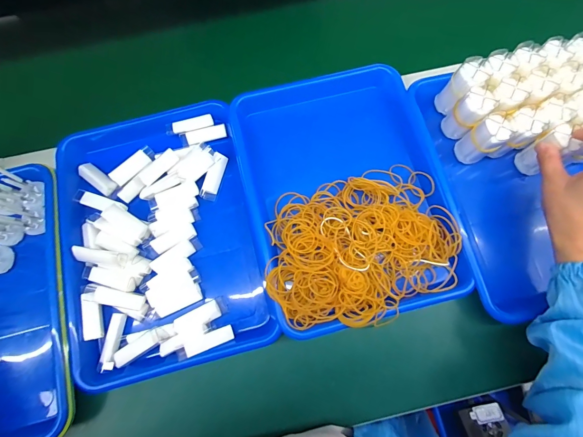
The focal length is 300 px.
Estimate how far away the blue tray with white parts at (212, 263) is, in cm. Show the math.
Edge pixels: (123, 121), (181, 369)
Real size ≈ 33.2 cm
Size in the image = √((181 - 123)² + (369 - 121)²) = 255 px
Distance = focal length · real size / size in the image = 300 · 33.2 / 255 = 39.1 cm
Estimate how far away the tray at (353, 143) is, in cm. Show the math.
Edge pixels: (344, 71), (401, 312)
Real size ≈ 32.7 cm
Size in the image = √((401 - 344)² + (312 - 71)²) = 248 px
Distance = focal length · real size / size in the image = 300 · 32.7 / 248 = 39.6 cm
